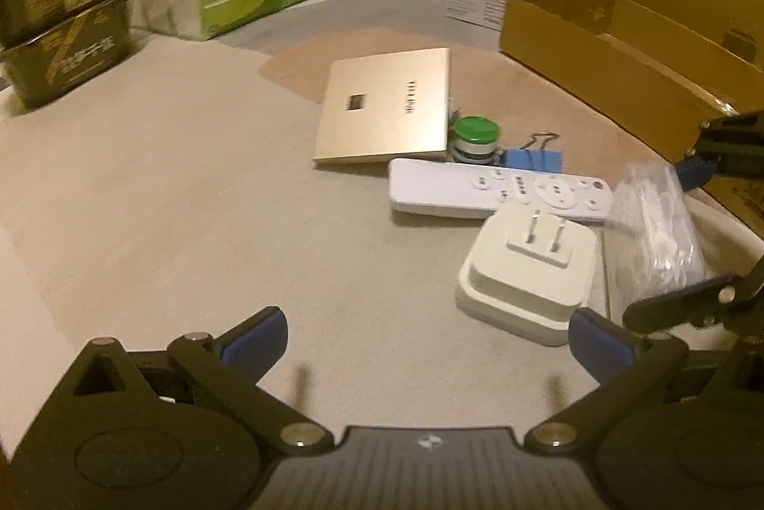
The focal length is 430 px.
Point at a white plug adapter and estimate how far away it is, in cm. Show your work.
Position in the image: (535, 266)
Endpoints: (517, 334), (560, 218)
Size in the image = √((560 - 517)² + (334 - 218)²) = 124 px
Physical size ≈ 6.1 cm
Distance from the camera = focal length × physical size / size in the image = 430 × 6.1 / 124 = 21.2 cm
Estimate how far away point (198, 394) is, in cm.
7.2
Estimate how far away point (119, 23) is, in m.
0.383
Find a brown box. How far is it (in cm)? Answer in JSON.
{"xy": [644, 70], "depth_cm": 30.6}
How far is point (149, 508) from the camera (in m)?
0.036
